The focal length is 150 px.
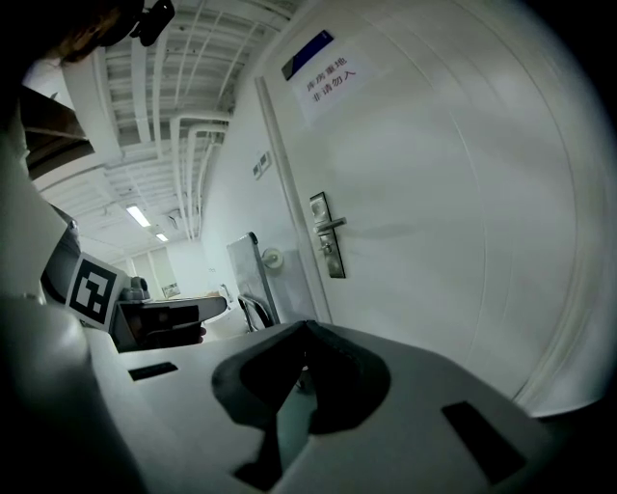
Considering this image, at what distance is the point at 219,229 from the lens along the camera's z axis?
6.277ft

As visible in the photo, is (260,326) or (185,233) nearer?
(260,326)

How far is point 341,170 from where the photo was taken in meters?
0.432

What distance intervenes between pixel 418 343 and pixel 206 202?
3.144 metres

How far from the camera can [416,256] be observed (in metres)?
0.343

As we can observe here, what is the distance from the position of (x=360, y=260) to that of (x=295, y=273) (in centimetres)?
41.7

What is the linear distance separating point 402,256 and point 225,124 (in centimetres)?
169.7

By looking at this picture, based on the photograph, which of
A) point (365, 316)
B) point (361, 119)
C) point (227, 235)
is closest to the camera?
point (361, 119)

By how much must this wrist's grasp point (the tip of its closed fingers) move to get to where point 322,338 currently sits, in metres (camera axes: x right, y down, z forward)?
(0.016, 0.005, -0.023)

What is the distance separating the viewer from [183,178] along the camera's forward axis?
1.500m

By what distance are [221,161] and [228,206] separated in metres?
0.525

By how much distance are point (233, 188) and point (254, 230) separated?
1.607 feet

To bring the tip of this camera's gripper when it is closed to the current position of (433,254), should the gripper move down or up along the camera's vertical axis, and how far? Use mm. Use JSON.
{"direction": "up", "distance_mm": 35}

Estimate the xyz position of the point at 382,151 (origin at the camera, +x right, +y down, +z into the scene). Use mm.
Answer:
(202, -262, 333)

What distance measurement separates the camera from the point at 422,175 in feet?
0.933

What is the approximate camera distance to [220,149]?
4.182 ft

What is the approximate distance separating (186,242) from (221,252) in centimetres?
377.7

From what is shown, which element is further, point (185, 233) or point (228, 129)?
point (185, 233)

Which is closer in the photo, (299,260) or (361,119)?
(361,119)

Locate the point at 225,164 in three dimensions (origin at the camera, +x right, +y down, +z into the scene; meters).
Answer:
(-0.832, -0.827, 1.224)

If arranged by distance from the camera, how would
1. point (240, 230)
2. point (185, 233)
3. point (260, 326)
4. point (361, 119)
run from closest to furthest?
point (361, 119)
point (260, 326)
point (240, 230)
point (185, 233)

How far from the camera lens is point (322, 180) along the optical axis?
0.495 m

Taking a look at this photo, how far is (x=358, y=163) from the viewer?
39.0 centimetres

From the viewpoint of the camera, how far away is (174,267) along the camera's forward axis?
161.43 inches

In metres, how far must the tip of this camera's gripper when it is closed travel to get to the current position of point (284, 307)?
1.008

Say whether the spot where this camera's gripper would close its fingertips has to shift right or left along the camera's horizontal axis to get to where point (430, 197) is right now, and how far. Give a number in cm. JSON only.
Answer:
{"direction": "right", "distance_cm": 30.6}

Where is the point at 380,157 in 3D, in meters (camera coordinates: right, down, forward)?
(0.198, -0.248, 0.343)
